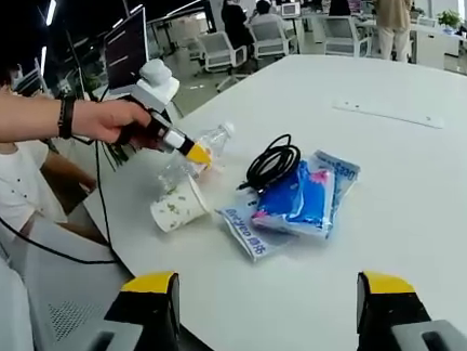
grip width for the paper cup: 52 mm
depth reading for the paper cup: 318 mm
